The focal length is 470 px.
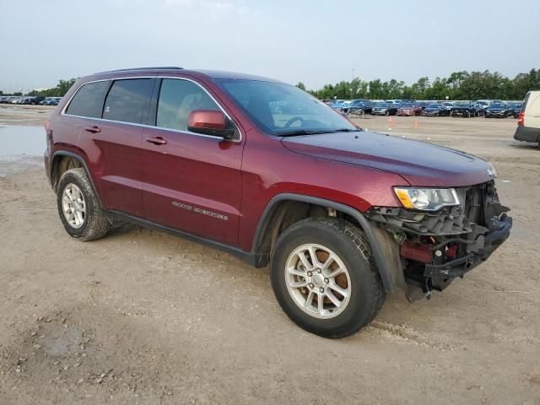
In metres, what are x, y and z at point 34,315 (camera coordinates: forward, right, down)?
(3.48, -1.75, 0.84)

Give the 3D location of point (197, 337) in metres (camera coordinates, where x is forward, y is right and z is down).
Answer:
(3.24, -0.50, 0.93)

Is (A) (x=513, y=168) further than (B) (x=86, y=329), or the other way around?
(A) (x=513, y=168)

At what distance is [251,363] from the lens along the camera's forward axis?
2.96 meters

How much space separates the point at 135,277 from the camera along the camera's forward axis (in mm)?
4262

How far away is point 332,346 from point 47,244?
3.46m

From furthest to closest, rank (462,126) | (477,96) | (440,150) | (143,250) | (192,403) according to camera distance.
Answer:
(477,96)
(462,126)
(143,250)
(440,150)
(192,403)

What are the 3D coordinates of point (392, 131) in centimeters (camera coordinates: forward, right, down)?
(2267, 593, -344)

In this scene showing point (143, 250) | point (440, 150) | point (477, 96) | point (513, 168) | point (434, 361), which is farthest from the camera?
point (477, 96)

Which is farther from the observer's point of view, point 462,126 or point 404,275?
point 462,126

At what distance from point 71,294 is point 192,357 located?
145 cm

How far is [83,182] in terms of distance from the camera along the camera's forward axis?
4934 millimetres

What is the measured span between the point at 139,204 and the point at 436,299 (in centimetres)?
278

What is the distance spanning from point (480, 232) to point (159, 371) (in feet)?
7.32

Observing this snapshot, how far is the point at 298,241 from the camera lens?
128 inches

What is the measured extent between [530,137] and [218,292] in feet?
46.7

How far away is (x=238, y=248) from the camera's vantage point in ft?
12.1

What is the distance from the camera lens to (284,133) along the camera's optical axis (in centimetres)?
362

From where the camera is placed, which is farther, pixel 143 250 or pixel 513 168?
pixel 513 168

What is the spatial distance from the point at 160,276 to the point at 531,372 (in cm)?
299

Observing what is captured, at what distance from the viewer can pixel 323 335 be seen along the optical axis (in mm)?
3256

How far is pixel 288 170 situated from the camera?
3.28m

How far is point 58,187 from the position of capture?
5.27 metres
